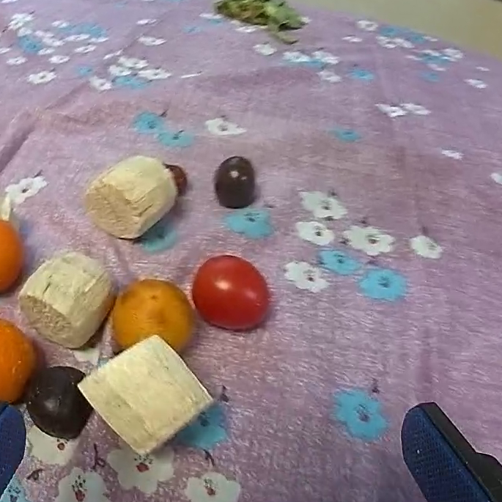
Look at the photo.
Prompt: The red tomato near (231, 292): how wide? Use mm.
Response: approx. 33 mm

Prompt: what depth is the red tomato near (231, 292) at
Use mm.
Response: approx. 177 mm

